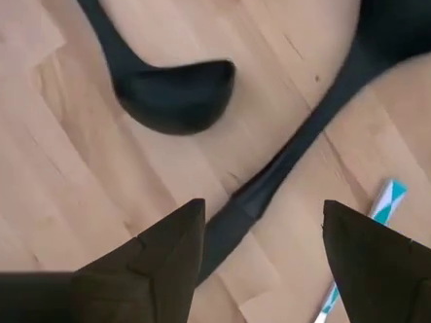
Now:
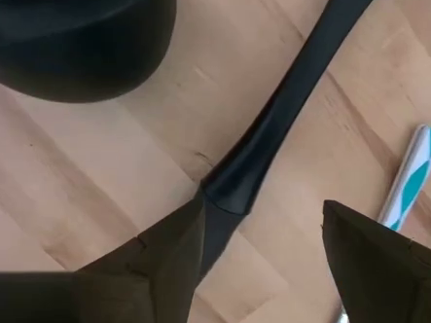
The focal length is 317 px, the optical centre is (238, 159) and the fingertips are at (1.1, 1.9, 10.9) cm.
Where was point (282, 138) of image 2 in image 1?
[288, 172]
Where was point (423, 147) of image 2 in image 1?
[387, 194]
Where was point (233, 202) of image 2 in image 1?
[250, 208]
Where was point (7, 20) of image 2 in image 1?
[138, 83]
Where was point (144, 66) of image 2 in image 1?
[208, 121]
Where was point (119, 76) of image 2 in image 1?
[193, 125]
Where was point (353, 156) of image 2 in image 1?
[339, 194]
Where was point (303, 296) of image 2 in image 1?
[293, 291]
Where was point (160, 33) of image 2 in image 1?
[223, 105]
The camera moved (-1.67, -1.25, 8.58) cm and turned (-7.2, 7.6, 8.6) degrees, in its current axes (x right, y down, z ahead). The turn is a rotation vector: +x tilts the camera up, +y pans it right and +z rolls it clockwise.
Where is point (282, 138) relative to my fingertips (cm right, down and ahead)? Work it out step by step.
In image 1: (288, 172)
Lens distortion: small
Without the rotation = (288, 172) rotated by (7.2, -7.6, -8.6) degrees = (244, 128)
Disparity in x = 244 - 282 = -38 px
Pixels from centre = 244 - 238 = 6 px
Depth = (focal length * move right - pixels from centre * move ahead) / disparity = (317 * (-1.67) - 6 * 8.58) / (-38) = (-529.39 - 51.48) / (-38) = -580.87 / (-38) = 15.3 cm
Right of the camera = (x - centre x) * depth / focal length = (282 - 238) * 15.3 / 317 = 2.1 cm
Down from the camera = (y - centre y) * depth / focal length = (138 - 159) * 15.3 / 317 = -1.0 cm
Offset = (right, down, depth) - fingertips = (2.1, -1.0, 15.3) - (1.1, 1.9, 10.9) = (1.0, -2.9, 4.4) cm
Between the fingers? no
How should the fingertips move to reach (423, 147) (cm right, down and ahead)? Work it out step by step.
In image 1: (387, 194)
Lens distortion: small
Without the rotation = (387, 194) rotated by (7.2, -7.6, -8.6) degrees = (339, 135)
Disparity in x = 339 - 423 = -84 px
Pixels from centre = 339 - 238 = 101 px
Depth = (focal length * move right - pixels from centre * move ahead) / disparity = (317 * (-1.67) - 101 * 8.58) / (-84) = (-529.39 - 866.58) / (-84) = -1395.97 / (-84) = 16.6 cm
Right of the camera = (x - centre x) * depth / focal length = (423 - 238) * 16.6 / 317 = 9.7 cm
Down from the camera = (y - centre y) * depth / focal length = (147 - 159) * 16.6 / 317 = -0.6 cm
Offset = (right, down, depth) - fingertips = (9.7, -0.6, 16.6) - (1.1, 1.9, 10.9) = (8.6, -2.5, 5.7) cm
Between the fingers? no
